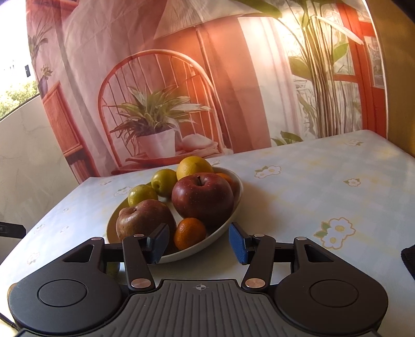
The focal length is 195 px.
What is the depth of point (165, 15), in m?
0.36
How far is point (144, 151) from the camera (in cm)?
60.5
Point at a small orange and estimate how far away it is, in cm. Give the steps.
Location: (189, 233)
Opposite edges: (173, 240), (203, 224)
Span in the image = sqrt((203 - 173)^2 + (240 - 224)^2) = 34 px
True span ≈ 3.3 cm
Depth = focal length * true span / span in the image = 195 * 3.3 / 34 = 18.9 cm
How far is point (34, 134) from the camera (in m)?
0.73
